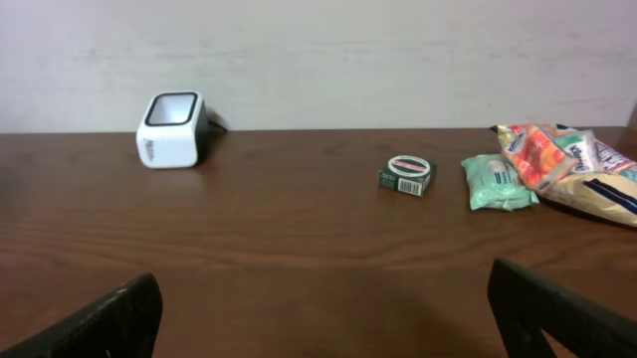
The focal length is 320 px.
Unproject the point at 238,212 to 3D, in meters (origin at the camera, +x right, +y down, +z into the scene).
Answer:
(-0.098, 0.044, 0.409)

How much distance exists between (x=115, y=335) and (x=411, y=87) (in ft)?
1.916

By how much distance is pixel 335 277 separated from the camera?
314 mm

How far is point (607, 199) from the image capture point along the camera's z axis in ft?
1.117

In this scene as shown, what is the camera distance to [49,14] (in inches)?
20.92

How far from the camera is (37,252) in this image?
0.355 meters

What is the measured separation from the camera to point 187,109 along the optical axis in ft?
1.670

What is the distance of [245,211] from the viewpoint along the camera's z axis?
1.339ft

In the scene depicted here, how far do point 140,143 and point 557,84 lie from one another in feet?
2.314

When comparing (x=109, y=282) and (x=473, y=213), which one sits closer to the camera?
(x=109, y=282)

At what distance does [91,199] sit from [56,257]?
114 millimetres

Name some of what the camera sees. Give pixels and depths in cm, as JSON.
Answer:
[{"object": "small dark green box", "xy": [407, 174], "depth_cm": 42.8}, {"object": "pale green pack", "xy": [500, 183], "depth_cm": 38.7}, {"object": "pale wall", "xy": [318, 50], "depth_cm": 54.8}]

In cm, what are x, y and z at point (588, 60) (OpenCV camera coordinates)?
(46.7, -20.2, 54.7)

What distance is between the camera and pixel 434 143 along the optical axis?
1.838 feet

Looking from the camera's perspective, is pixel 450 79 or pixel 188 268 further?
pixel 450 79

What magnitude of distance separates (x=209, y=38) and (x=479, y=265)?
52.0 centimetres

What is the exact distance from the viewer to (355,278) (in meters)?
0.312

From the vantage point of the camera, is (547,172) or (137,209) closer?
(547,172)
